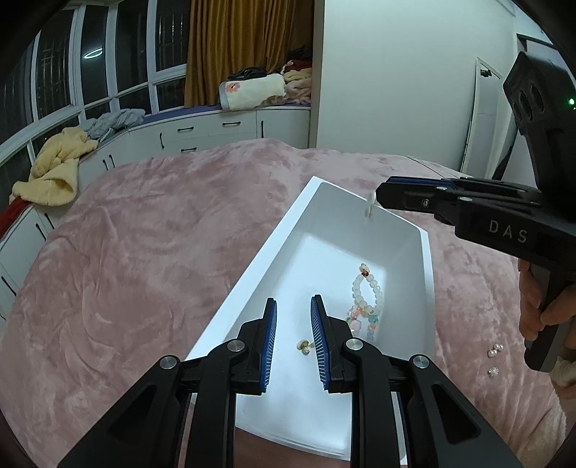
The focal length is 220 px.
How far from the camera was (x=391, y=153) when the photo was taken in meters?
1.24

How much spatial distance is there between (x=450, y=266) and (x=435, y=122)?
1327 millimetres

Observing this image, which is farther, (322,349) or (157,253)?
(157,253)

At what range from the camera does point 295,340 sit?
0.786 ft

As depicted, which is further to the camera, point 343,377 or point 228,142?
point 228,142

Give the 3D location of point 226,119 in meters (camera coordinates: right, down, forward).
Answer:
(-0.445, -0.902, 1.313)

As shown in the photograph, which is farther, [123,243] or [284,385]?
[123,243]

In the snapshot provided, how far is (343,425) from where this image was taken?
17.8 cm

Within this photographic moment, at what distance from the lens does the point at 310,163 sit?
2.020 feet

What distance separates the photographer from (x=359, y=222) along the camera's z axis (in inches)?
12.10

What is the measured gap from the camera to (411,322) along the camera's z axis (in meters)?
0.20

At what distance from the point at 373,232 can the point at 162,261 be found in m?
0.35

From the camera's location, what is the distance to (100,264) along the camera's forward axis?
32.4 centimetres

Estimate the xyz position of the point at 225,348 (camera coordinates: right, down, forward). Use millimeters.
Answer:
(-25, 38, 76)

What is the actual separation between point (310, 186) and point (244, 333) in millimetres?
221

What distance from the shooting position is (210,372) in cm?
6.3

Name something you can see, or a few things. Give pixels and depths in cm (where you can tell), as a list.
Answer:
- white bead bracelet [370, 288]
- pink bedspread [151, 230]: 39.5 cm
- small gold earring [303, 346]: 23.6 cm
- pastel bead bracelet [360, 320]
- white rectangular box [255, 264]: 17.4 cm

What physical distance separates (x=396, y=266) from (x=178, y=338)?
1.081 ft
